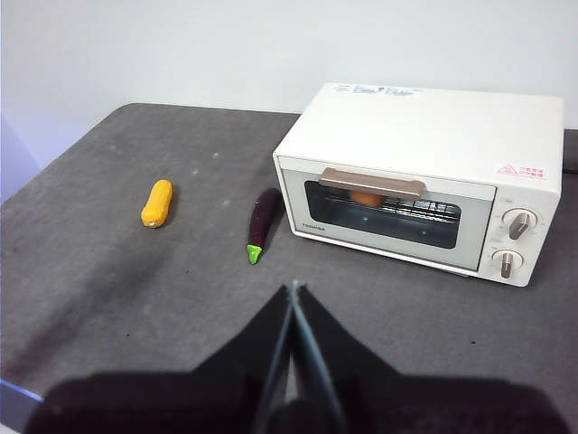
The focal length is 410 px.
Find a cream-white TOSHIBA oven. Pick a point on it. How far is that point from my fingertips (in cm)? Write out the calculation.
Where the fingertips would meet: pixel (299, 313), depth: about 12.3 cm
Cream-white TOSHIBA oven: pixel (442, 180), depth: about 49.7 cm
Ahead = object depth - fingertip depth = 49.7 - 12.3 = 37.4 cm
Right of the fingertips: about 17.8 cm
Down from the fingertips: about -7.3 cm
Total distance = sqrt(ahead^2 + right^2 + down^2) = sqrt(37.4^2 + 17.8^2 + (-7.3)^2) = 42.1 cm
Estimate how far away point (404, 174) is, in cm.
51.3
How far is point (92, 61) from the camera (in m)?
1.135
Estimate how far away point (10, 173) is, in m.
1.534
